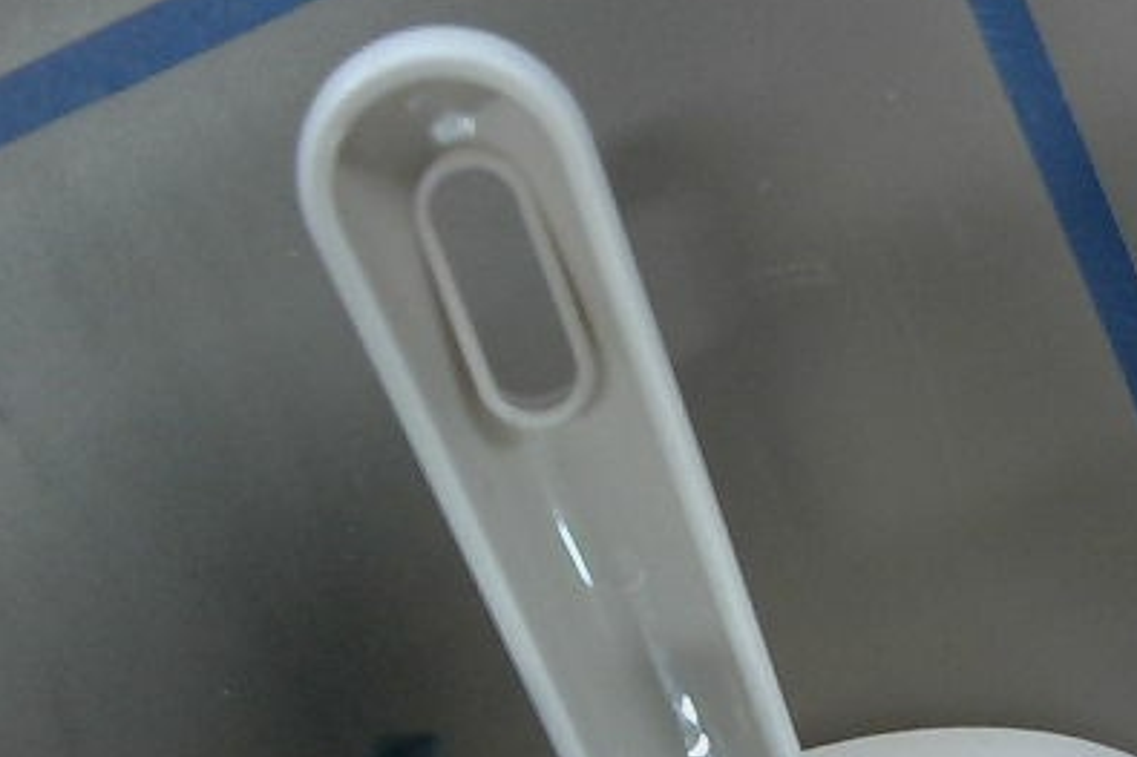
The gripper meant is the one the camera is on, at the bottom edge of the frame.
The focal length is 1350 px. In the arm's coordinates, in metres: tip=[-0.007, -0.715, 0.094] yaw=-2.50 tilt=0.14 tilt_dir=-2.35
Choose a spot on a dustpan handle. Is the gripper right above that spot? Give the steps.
Dustpan handle: at (588, 505)
Spot straight below the gripper: (758, 531)
Error right in the picture ~ -0.031 m
Error up in the picture ~ 0.007 m
Picture right, in the arm's axes = (cos(yaw), sin(yaw)) = (cos(-2.50), sin(-2.50)) = (-0.801, -0.598)
Picture up, in the arm's axes = (-sin(yaw), cos(yaw)) = (0.598, -0.801)
Move = error right * picture right + error up * picture up = -0.031 * (-0.801, -0.598) + 0.007 * (0.598, -0.801) = (0.029, 0.013) m
Target = tip + move = (-0.007, -0.715) + (0.029, 0.013) = (0.022, -0.702) m
Length of the move = sqrt(0.029**2 + 0.013**2) = 0.032 m
Lined up (within 0.02 m)? 0.032 >= 0.02, so no
